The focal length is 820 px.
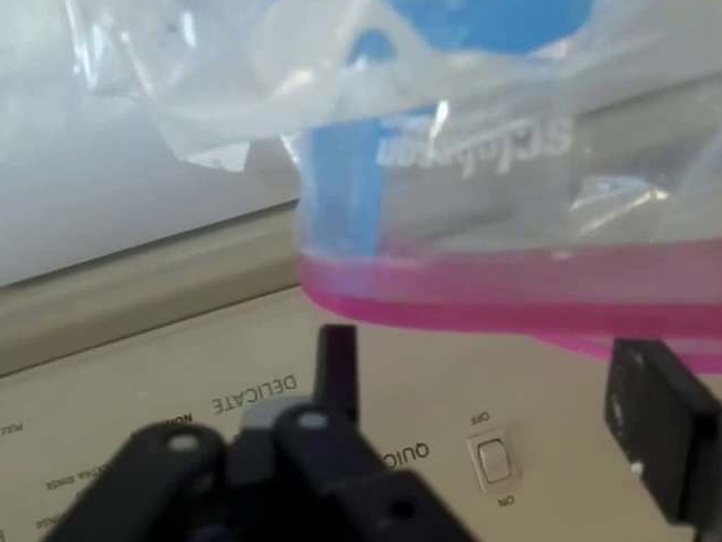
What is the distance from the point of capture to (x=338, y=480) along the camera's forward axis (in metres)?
0.103

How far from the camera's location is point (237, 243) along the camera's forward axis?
31.9 cm

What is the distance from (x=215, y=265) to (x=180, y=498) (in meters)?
0.225

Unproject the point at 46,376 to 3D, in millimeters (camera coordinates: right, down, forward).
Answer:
(-123, 41, 315)

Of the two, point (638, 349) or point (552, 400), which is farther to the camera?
point (552, 400)

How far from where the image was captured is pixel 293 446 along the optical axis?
0.116m

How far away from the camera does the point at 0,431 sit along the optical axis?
0.981ft

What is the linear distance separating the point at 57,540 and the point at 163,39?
17.3 centimetres

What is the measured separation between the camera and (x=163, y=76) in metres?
0.246

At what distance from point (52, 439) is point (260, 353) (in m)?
0.083

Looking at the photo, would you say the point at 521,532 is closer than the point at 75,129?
No

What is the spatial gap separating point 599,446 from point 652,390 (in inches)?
7.19

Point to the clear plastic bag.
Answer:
[608, 150]

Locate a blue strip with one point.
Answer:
(343, 183)

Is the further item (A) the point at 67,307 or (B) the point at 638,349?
(A) the point at 67,307

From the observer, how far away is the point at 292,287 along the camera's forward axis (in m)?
0.344

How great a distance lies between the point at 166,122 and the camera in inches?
10.28

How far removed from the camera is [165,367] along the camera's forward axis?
31.4 cm

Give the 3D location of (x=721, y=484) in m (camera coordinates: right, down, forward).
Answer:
(0.046, 0.028, 0.107)

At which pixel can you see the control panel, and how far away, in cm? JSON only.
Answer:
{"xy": [551, 486], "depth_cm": 31.4}
